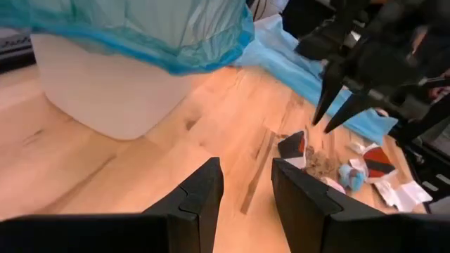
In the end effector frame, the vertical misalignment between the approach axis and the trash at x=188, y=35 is 6.4 centimeters up.
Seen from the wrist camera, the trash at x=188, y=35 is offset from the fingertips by 4.1 centimeters to the left.
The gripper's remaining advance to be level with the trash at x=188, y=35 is 9.9 centimeters.
